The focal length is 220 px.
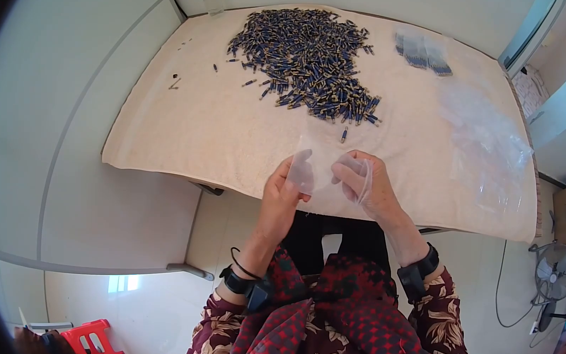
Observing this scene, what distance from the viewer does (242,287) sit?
1.079 ft

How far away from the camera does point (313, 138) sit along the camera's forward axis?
1.401ft

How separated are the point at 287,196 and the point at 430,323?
1.003 feet

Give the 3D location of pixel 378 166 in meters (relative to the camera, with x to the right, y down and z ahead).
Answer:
(0.141, -0.016, 0.300)

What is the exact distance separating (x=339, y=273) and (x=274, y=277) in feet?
0.54

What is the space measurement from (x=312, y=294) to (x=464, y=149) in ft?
1.54

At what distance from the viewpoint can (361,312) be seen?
11.36 inches

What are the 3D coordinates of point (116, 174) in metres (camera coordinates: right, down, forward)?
(-0.706, -0.005, 0.720)

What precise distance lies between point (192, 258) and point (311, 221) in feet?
2.85

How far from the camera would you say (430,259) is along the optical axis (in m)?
0.27

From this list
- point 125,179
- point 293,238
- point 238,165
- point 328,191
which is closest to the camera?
point 328,191

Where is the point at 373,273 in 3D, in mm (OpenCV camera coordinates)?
(225, 249, 480)

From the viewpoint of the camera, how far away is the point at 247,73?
519 millimetres

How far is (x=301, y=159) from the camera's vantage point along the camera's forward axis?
31.2cm

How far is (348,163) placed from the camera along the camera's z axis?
30.9 centimetres

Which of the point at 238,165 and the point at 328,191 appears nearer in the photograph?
the point at 328,191

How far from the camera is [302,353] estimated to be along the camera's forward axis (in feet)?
0.64

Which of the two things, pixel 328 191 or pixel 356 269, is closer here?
pixel 328 191

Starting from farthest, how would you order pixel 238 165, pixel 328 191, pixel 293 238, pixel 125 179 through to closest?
pixel 125 179 > pixel 293 238 > pixel 238 165 > pixel 328 191

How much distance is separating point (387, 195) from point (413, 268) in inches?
4.82

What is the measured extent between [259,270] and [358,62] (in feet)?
1.76

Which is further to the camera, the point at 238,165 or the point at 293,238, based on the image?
the point at 293,238

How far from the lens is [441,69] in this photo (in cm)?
44.7
